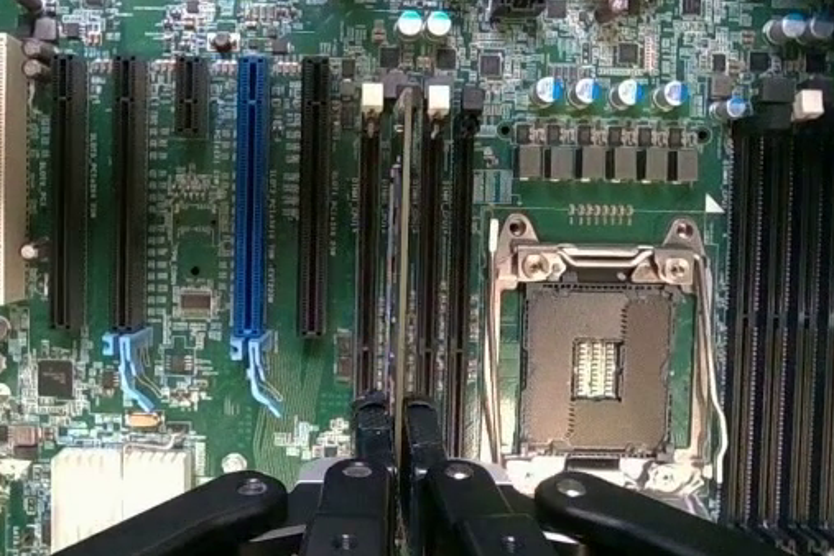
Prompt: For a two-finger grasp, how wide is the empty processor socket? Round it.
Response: Approx. 5 centimeters.

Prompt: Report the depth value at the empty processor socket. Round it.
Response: Approx. 22 centimeters.

